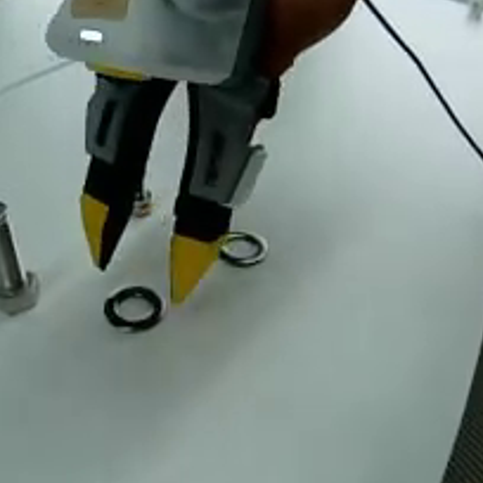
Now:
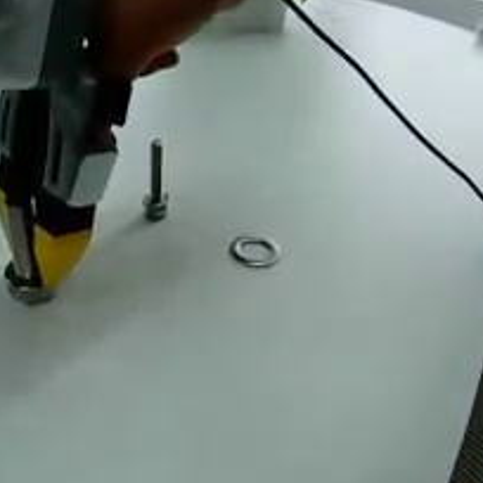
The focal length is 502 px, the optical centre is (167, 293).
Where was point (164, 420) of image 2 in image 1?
[159, 426]
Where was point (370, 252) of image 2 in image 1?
[364, 241]
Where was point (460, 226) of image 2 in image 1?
[456, 210]
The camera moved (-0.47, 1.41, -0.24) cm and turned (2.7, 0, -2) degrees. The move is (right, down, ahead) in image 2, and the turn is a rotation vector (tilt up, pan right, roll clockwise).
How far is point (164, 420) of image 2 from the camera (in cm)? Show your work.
Same point in image 1: (159, 426)
Lens distortion: small
Without the rotation = (159, 426) rotated by (-2.7, 0, 2) degrees = (154, 451)
Shift in y = 451 − 420 = 31 px
Pixels from centre = 451 − 293 = 158 px
Depth = (focal length × move down − pixels from centre × move ahead) / shift = (502 × 1.41 − 158 × (-0.24)) / 31 = (707.82 − (-37.92)) / 31 = 745.74 / 31 = 24.1 cm
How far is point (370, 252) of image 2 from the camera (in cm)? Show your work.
Same point in image 1: (364, 241)
Lens distortion: too large to triangulate
Estimated depth ≈ 35.2 cm
